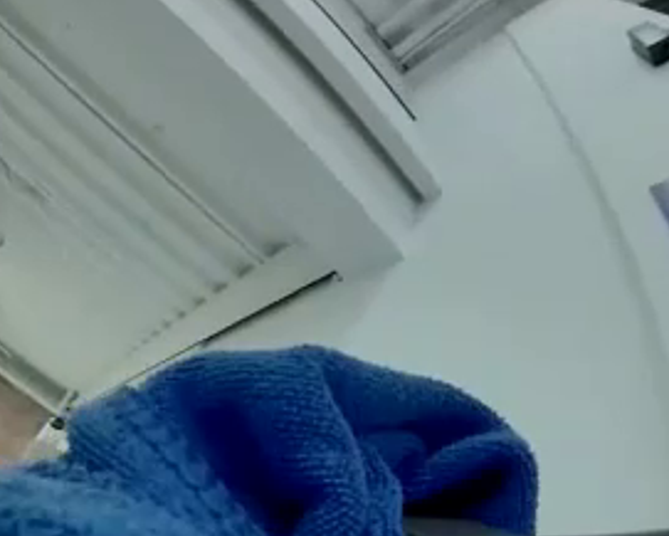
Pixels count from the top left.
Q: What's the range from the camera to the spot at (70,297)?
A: approximately 2470 mm
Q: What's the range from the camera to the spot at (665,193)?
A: approximately 525 mm
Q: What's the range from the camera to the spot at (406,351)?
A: approximately 769 mm
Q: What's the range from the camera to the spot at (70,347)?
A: approximately 3236 mm
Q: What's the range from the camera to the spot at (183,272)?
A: approximately 1868 mm
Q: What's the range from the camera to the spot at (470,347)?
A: approximately 645 mm
